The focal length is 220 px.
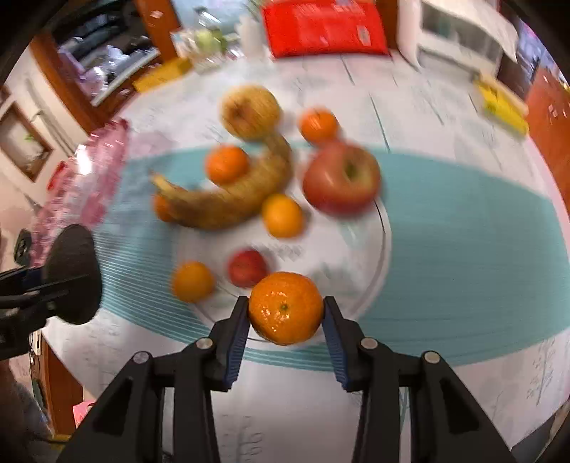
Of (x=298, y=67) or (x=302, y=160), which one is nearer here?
(x=302, y=160)

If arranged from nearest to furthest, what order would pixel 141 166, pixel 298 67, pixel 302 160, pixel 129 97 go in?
pixel 302 160, pixel 141 166, pixel 298 67, pixel 129 97

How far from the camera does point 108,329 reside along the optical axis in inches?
6.72

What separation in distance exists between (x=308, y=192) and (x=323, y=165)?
2.5 cm

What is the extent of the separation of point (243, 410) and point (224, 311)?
0.282 ft

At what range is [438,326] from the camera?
0.139m

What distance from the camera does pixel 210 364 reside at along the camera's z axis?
0.224 feet

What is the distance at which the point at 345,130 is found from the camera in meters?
0.233

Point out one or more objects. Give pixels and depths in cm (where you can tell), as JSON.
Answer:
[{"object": "plate", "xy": [377, 263], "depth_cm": 16.7}, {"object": "pink dish", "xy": [85, 177]}]

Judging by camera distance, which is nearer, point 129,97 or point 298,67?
point 298,67

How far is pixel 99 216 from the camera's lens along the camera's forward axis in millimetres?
193

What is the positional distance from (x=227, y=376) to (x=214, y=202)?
0.452 ft

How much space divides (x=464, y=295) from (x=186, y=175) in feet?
1.062

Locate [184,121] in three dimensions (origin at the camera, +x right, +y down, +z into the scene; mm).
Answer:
(-168, -205, 292)

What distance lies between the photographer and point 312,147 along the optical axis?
22.6 centimetres

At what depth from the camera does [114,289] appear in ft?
0.619

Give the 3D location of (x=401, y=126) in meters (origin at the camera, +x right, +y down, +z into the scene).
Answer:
(0.155, -0.158, 0.229)

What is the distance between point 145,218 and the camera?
0.219 meters
